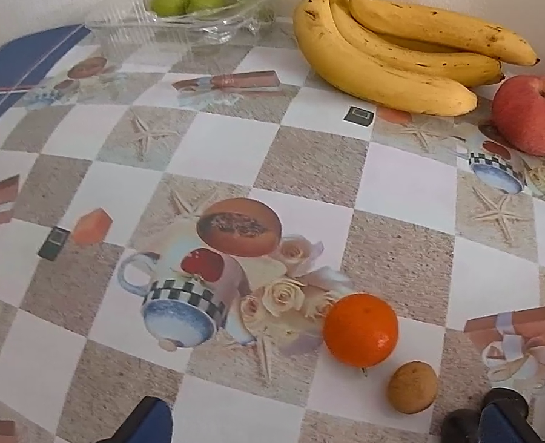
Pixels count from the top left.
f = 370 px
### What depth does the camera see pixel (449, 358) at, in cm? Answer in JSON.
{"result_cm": 17.3}

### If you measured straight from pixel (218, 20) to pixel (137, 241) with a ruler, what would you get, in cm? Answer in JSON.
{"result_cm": 19.3}

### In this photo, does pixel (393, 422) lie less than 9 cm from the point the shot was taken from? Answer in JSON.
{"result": false}

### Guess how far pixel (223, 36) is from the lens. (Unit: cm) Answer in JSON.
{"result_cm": 29.1}

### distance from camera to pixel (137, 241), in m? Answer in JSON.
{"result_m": 0.224}

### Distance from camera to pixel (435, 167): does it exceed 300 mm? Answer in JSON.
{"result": false}

